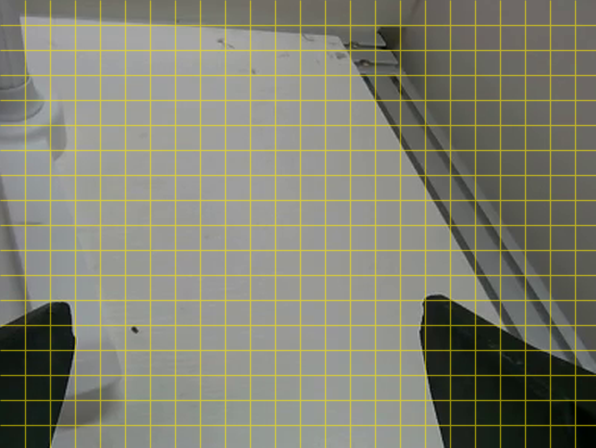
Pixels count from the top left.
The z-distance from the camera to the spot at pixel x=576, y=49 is 40.8 cm.
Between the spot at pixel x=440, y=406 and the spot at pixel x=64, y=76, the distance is 36.3 cm.
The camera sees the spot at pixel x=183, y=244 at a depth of 33.2 cm.
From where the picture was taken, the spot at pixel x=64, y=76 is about 40.8 cm away.
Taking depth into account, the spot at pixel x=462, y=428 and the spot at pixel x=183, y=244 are 23.6 cm apart.
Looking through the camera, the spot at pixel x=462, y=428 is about 11.9 cm away.
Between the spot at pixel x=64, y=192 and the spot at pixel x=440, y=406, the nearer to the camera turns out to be the spot at pixel x=440, y=406.
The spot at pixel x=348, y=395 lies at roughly 29.4 cm from the camera.
